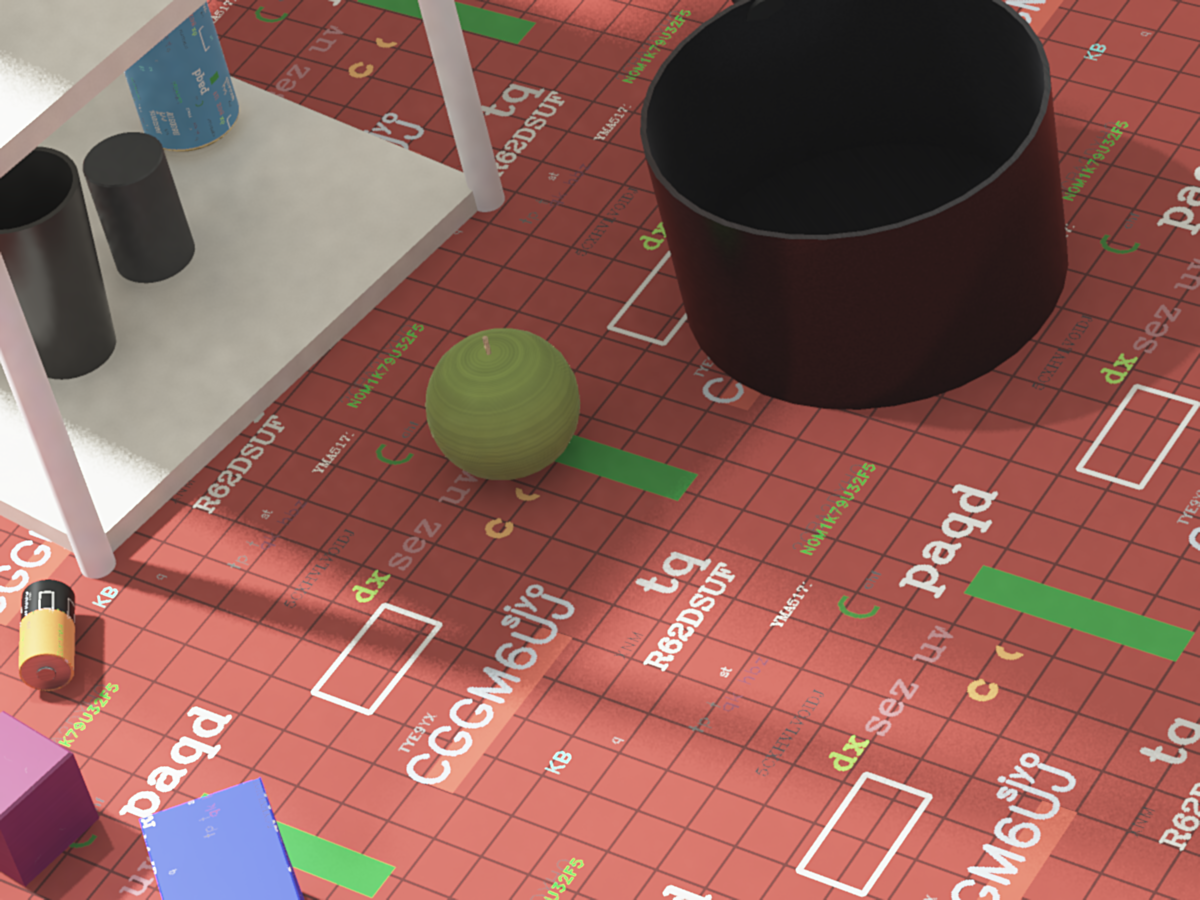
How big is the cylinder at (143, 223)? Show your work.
Physical size ≈ 7.9 cm
Endpoints: (114, 135), (162, 279)
Apparent size = √((162 - 114)² + (279 - 135)²) = 152 px
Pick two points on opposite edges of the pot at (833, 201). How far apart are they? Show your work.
Physical size ≈ 19.3 cm
Endpoints: (661, 218), (1060, 179)
Apparent size = √((1060 - 661)² + (218 - 179)²) = 401 px
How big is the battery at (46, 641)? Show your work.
Physical size ≈ 5.5 cm
Endpoints: (45, 690), (49, 579)
Apparent size = √((49 - 45)² + (690 - 579)²) = 111 px
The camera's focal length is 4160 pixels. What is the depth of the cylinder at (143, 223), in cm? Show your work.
Distance from the camera = focal length × physical size / apparent size = 4160 × 7.9 / 152 = 216.2 cm
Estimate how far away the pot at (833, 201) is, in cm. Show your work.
Distance from the camera = focal length × physical size / apparent size = 4160 × 19.3 / 401 = 200.2 cm
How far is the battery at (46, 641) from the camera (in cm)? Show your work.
Distance from the camera = focal length × physical size / apparent size = 4160 × 5.5 / 111 = 206.1 cm
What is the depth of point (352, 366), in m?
2.109
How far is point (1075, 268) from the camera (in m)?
2.066
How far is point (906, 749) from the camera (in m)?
1.863
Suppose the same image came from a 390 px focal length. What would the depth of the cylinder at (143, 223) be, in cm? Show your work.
Distance from the camera = focal length × physical size / apparent size = 390 × 7.9 / 152 = 20.3 cm
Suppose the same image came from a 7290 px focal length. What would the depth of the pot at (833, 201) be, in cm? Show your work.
Distance from the camera = focal length × physical size / apparent size = 7290 × 19.3 / 401 = 350.9 cm
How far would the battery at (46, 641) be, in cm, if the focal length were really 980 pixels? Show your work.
Distance from the camera = focal length × physical size / apparent size = 980 × 5.5 / 111 = 48.6 cm
